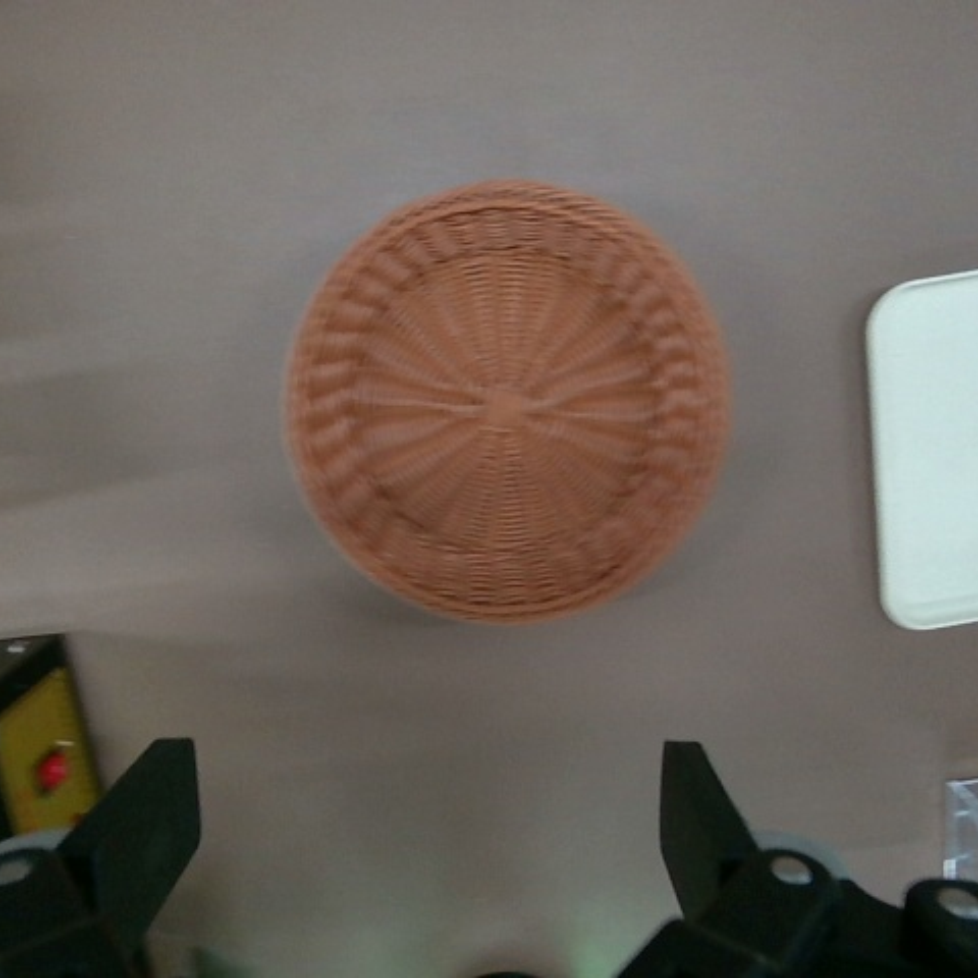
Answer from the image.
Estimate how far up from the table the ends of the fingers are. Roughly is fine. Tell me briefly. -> The drop is 430 mm.
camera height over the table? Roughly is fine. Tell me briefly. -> The camera is at 578 mm.
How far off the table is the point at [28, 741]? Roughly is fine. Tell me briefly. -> It's 83 mm up.
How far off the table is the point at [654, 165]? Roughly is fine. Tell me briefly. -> It's 0 mm up.
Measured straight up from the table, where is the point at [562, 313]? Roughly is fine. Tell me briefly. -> It's 16 mm up.
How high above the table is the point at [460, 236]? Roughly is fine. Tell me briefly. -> Its height is 32 mm.
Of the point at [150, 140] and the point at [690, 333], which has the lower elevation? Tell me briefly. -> The point at [150, 140] is lower.
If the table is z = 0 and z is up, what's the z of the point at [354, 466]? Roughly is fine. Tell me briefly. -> It's 21 mm up.
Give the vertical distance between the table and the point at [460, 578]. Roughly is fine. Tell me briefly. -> It's 33 mm up.
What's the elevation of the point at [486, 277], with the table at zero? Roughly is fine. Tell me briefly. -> It's 16 mm up.
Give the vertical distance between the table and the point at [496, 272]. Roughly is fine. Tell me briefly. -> It's 16 mm up.
